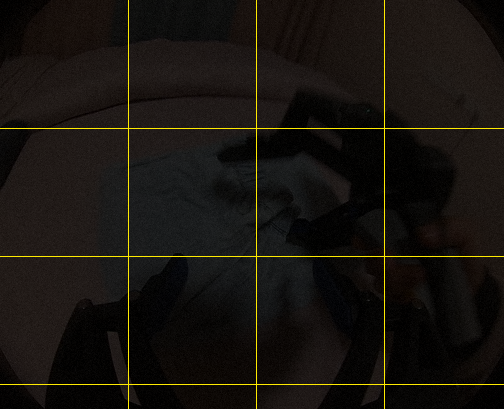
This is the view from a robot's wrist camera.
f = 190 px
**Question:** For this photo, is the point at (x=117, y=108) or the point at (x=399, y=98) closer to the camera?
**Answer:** point at (x=117, y=108)

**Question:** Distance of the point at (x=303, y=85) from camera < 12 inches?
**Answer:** No

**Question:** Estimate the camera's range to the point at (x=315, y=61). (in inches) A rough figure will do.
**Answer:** 45

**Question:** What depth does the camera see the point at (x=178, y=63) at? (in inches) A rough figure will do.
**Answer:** 14

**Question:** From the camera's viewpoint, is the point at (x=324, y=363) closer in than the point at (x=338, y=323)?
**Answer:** No

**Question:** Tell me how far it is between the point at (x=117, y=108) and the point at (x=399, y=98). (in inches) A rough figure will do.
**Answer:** 49

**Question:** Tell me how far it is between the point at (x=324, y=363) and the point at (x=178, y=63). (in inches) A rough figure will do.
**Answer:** 23

